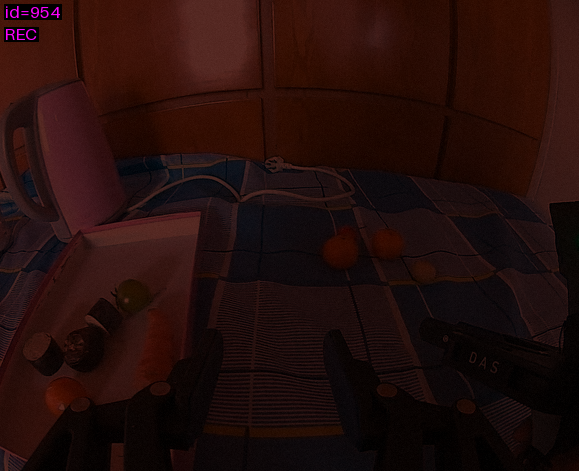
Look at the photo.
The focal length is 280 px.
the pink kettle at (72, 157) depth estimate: 28.2 cm
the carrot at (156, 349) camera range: 16.8 cm
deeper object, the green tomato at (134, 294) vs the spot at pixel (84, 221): The spot at pixel (84, 221)
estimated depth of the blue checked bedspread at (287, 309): 24.4 cm
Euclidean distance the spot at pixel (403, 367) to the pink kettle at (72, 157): 45.5 cm
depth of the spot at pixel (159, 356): 16.3 cm
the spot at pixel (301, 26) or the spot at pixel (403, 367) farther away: The spot at pixel (301, 26)
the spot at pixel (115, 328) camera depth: 19.5 cm
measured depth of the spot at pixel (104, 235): 30.9 cm
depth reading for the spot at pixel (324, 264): 30.3 cm
